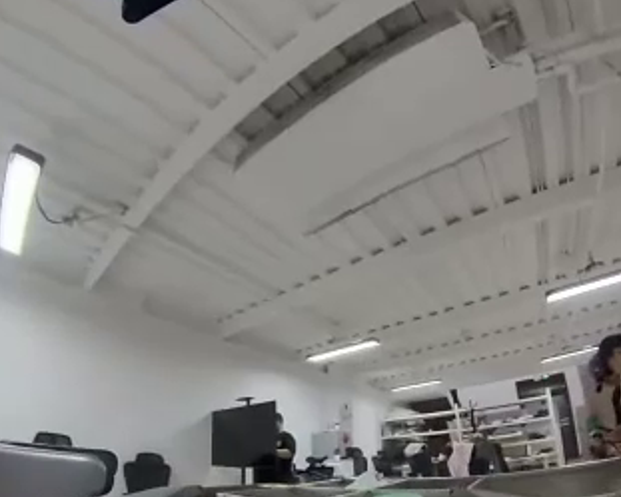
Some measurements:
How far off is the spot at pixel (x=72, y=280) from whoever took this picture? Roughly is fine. Approximately 3.0 metres.
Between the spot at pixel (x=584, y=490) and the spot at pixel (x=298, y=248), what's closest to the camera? The spot at pixel (x=584, y=490).
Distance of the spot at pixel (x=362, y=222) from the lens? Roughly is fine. Approximately 2.6 metres.
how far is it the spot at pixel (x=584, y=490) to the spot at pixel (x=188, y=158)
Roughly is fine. Approximately 2.3 metres.
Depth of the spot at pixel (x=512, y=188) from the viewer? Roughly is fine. Approximately 2.3 metres.
